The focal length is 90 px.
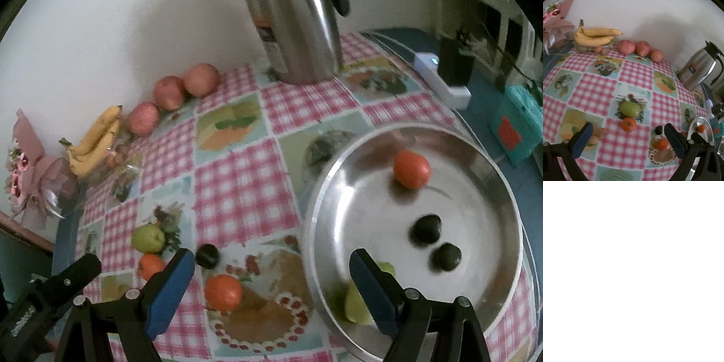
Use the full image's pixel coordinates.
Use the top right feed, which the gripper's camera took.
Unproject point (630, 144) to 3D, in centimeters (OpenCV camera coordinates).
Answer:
(-0.5, 13.4, 18.3)

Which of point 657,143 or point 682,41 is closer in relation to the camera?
point 657,143

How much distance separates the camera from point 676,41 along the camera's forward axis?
35.6 cm

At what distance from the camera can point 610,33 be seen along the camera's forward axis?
11.90 inches

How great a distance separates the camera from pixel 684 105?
0.307 m

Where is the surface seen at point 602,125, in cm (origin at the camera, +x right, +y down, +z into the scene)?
(-7.8, 8.7, 19.0)

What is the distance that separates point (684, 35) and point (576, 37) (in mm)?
512

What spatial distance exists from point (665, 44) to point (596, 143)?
502 mm

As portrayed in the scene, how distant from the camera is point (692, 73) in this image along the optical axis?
1.048ft

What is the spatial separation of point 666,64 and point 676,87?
0.505ft

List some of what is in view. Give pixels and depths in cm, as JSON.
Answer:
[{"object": "desk", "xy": [598, 89], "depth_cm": 24.2}, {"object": "orange", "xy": [628, 124], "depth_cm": 18.1}]

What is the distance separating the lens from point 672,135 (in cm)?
8.2

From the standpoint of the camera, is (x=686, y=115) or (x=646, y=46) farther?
(x=646, y=46)

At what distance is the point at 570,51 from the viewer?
12.17 inches

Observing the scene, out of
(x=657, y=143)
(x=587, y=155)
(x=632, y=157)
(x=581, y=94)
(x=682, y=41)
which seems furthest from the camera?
(x=682, y=41)

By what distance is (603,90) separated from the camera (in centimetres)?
24.4

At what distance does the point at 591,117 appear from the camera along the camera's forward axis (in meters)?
0.192

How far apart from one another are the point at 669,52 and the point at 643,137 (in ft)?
1.435
